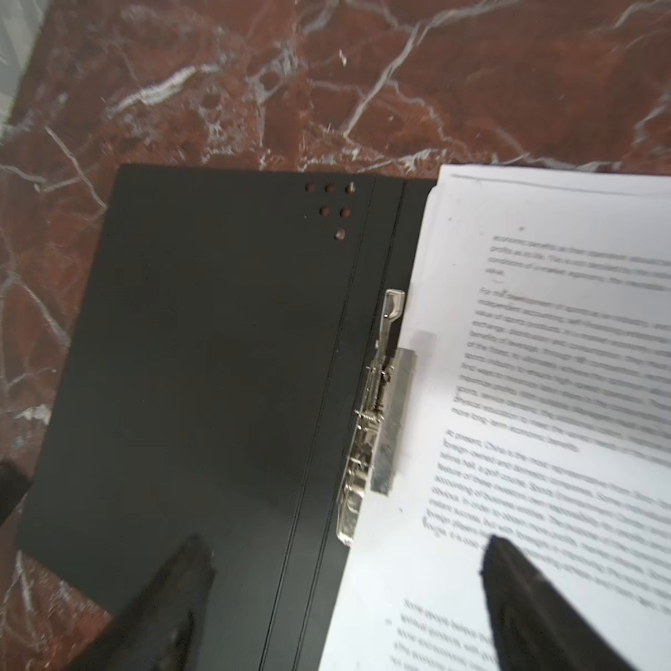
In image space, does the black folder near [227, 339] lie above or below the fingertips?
above
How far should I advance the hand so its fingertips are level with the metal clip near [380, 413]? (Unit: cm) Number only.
11.2
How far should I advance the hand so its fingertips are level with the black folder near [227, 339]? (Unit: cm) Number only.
17.2
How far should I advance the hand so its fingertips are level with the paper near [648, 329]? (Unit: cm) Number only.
9.5
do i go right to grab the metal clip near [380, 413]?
yes
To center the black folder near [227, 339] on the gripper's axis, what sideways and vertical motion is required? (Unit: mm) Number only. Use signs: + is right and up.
-76, -30
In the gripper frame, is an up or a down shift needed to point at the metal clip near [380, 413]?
down
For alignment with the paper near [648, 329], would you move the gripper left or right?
right
